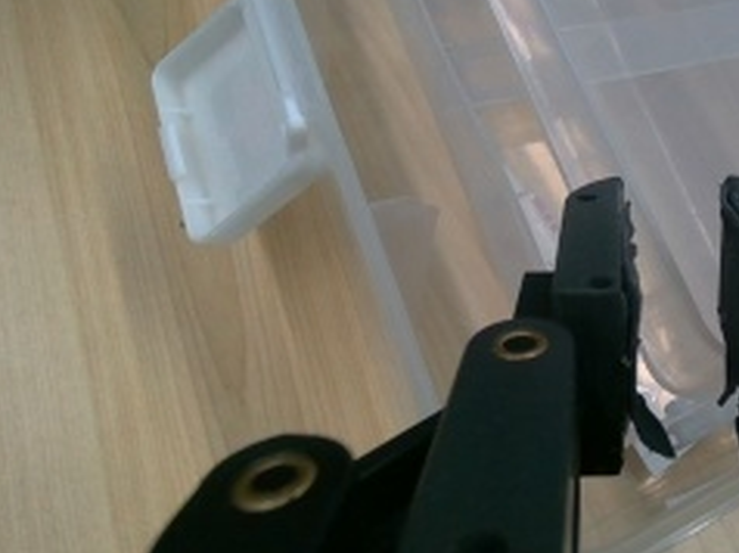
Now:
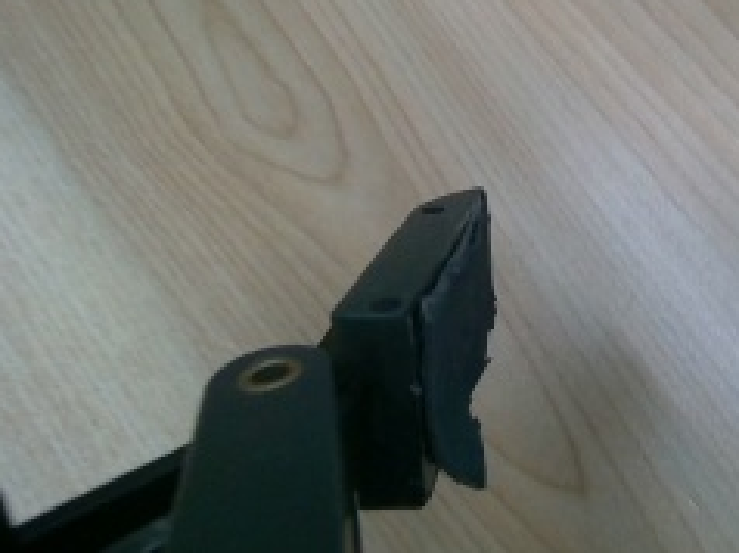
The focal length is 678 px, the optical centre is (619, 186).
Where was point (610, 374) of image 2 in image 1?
out of view
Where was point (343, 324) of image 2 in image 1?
on the gripper
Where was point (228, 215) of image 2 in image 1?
out of view
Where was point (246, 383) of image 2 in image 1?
on the gripper
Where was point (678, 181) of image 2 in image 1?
out of view
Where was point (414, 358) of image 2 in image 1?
on the gripper
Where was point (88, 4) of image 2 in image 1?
out of view
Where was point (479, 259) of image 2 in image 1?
on the gripper
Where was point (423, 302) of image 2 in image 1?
on the gripper
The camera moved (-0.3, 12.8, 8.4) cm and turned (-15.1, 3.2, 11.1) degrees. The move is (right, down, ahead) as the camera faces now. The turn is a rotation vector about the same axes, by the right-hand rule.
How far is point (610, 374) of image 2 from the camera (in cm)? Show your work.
Same point in image 1: out of view, so can't triangulate
Estimated depth ~ 13.8 cm
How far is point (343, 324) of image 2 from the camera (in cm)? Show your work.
Same point in image 1: it moves with the camera, so can't triangulate
Estimated depth ~ 6.7 cm
